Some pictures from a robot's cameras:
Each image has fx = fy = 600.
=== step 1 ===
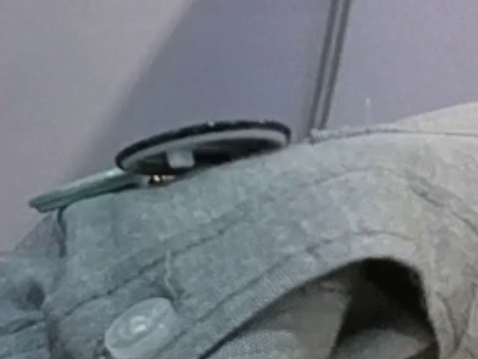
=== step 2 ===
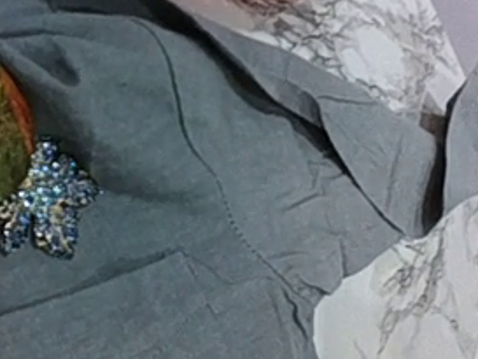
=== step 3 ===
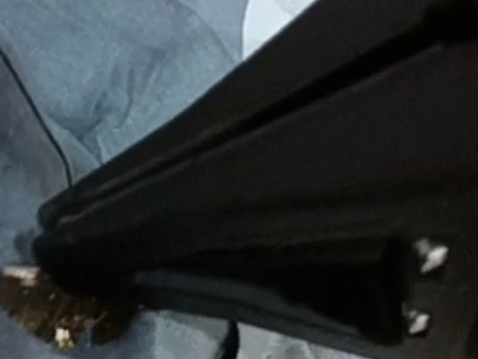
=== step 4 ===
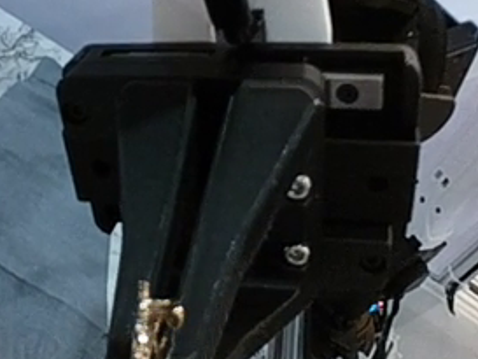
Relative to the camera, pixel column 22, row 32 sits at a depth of 63.5 centimeters.
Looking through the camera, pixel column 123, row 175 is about 12.9 centimeters away.
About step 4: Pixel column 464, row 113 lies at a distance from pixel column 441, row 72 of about 24.8 centimeters.
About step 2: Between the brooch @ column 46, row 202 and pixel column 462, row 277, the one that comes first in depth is the brooch @ column 46, row 202.
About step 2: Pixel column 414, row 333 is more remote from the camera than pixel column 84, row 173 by 15.6 centimeters.
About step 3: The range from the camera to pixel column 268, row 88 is 8.4 centimeters.
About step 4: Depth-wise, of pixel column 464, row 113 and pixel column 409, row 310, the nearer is pixel column 464, row 113.
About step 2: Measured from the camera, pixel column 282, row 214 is 28.2 centimeters away.
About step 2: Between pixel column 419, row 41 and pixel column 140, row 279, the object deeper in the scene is pixel column 419, row 41.
